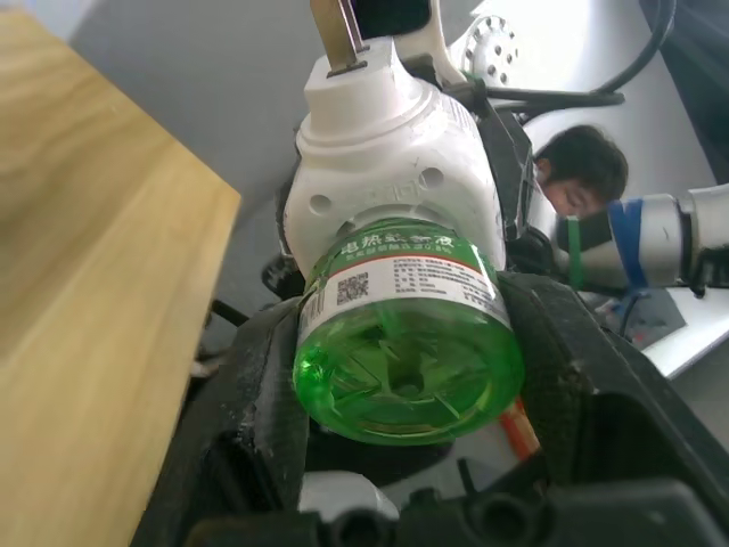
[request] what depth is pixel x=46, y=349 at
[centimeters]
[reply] 23.5 cm
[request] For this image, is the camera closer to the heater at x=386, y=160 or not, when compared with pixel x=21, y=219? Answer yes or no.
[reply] yes
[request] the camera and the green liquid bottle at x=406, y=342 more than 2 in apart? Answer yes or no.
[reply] yes
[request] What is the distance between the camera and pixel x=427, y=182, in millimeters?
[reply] 99 mm
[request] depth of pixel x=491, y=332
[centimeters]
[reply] 7.7 cm
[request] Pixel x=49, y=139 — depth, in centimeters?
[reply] 31.9 cm
